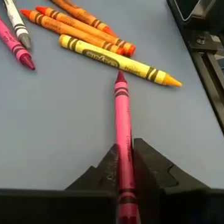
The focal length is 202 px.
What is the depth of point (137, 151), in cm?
8.7
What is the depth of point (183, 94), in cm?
13.8
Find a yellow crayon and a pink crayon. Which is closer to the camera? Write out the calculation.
Yellow crayon: pixel (119, 60), depth ≈ 13.9 cm
Pink crayon: pixel (122, 134), depth ≈ 10.4 cm
Depths: 10.4 < 13.9
Answer: pink crayon
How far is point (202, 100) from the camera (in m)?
0.138
